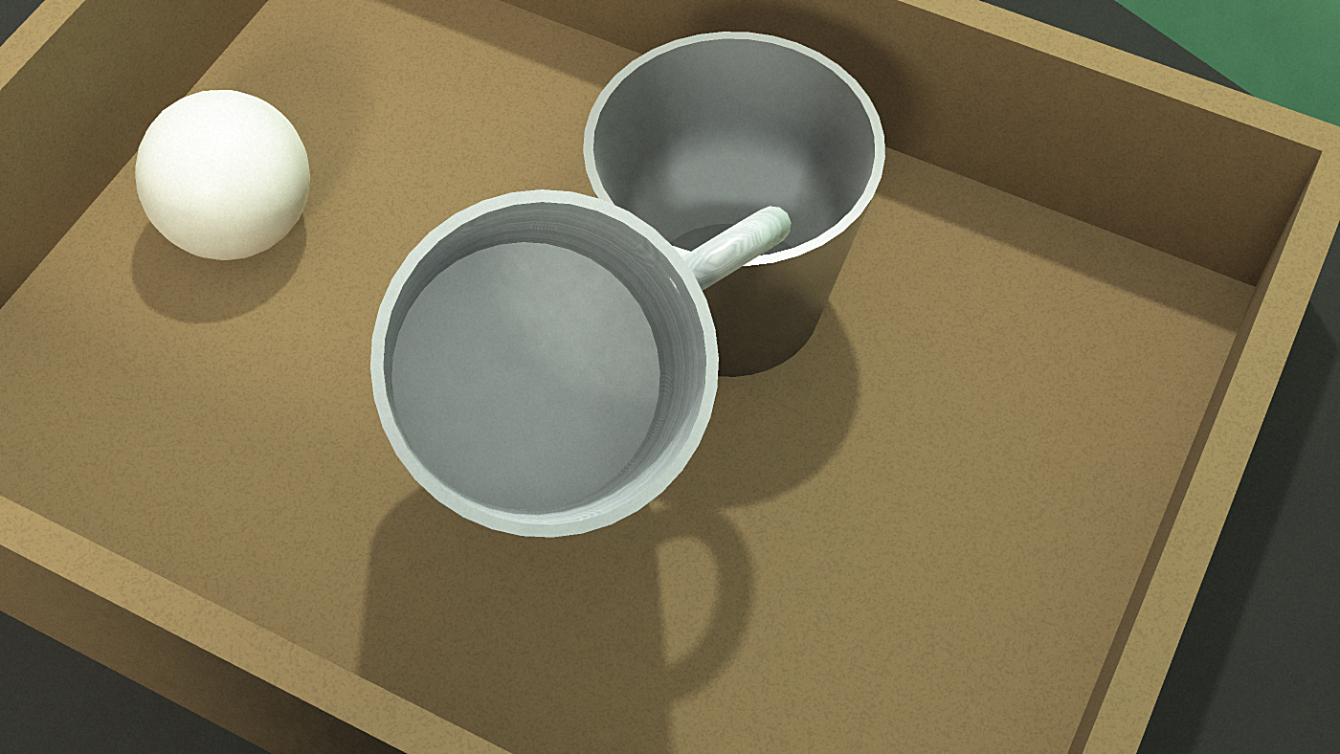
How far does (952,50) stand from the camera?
559 mm

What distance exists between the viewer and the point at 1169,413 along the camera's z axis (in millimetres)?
553

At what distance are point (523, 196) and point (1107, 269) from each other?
255 mm

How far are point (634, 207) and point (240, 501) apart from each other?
0.157 metres

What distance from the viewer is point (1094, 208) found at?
586 millimetres

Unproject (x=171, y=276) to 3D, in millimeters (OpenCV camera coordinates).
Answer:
(-171, -35, 586)

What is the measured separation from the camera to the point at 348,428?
0.553 m

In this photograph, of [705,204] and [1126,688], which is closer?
[1126,688]

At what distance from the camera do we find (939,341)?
0.569 m

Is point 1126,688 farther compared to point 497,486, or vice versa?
point 497,486

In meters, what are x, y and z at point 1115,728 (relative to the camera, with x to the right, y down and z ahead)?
(0.110, 0.087, 0.422)

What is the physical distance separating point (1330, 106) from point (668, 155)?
0.647 metres

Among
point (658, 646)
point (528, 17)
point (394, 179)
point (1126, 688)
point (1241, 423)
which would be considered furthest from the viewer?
point (528, 17)

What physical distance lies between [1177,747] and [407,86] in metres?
0.353

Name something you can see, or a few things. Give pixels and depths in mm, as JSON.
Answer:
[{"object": "ball", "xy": [222, 174], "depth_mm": 545}, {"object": "cup", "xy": [735, 159], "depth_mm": 568}]

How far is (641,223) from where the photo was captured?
413 millimetres

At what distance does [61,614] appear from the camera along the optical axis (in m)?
0.485

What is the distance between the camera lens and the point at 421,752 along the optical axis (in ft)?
1.379
